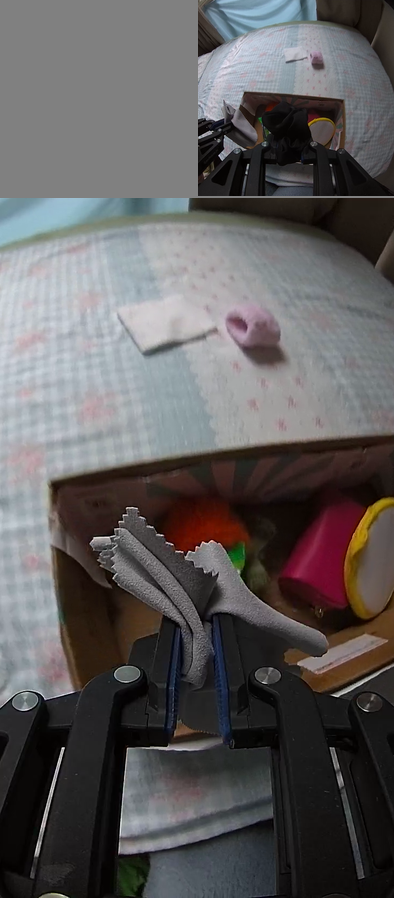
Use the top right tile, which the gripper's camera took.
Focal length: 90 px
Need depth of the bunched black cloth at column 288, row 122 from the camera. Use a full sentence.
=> The bunched black cloth at column 288, row 122 has a depth from the camera of 8.9 cm.
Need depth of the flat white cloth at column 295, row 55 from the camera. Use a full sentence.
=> The flat white cloth at column 295, row 55 has a depth from the camera of 42.7 cm.
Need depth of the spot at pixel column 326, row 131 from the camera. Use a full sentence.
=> The spot at pixel column 326, row 131 has a depth from the camera of 24.6 cm.
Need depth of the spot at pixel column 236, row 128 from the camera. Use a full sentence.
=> The spot at pixel column 236, row 128 has a depth from the camera of 13.8 cm.
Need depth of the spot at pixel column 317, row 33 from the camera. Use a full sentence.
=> The spot at pixel column 317, row 33 has a depth from the camera of 48.7 cm.
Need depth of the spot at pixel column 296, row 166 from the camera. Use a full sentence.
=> The spot at pixel column 296, row 166 has a depth from the camera of 25.3 cm.
